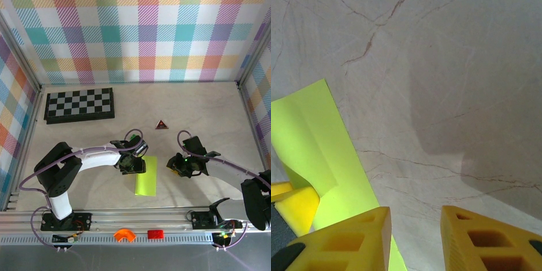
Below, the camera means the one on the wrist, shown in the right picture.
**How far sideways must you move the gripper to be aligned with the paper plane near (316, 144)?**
71 millimeters left, more or less.

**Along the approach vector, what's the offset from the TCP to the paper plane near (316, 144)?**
76 millimeters more.

